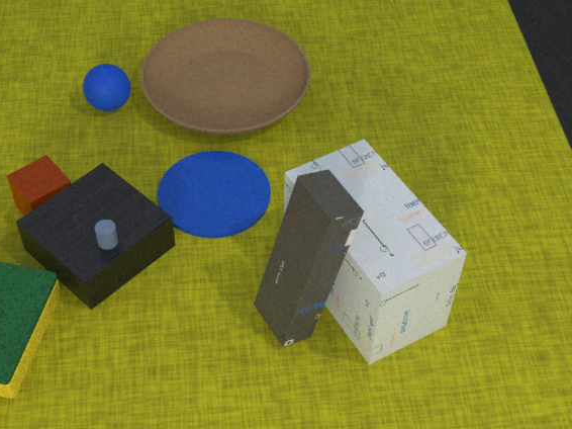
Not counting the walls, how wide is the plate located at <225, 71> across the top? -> ~5.9 in
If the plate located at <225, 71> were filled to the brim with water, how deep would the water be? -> ~0.7 in
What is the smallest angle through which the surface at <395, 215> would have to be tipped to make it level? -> ~0 deg
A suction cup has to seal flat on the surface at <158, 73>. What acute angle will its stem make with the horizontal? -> ~61 deg
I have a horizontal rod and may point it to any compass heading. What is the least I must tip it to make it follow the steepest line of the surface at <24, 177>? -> ~0 deg
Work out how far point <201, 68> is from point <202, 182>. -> ~5.8 in
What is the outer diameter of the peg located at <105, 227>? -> ~0.6 in
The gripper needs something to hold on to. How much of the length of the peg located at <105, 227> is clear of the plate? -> ~0.7 in
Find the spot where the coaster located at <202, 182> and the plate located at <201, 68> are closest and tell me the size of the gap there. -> ~0.5 in
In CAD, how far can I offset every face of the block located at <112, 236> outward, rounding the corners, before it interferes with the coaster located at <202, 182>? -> ~0.5 in
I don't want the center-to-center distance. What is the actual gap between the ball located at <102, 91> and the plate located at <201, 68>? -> ~0.4 in
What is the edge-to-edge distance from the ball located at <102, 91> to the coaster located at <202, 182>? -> ~3.2 in
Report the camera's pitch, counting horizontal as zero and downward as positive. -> ~50 deg
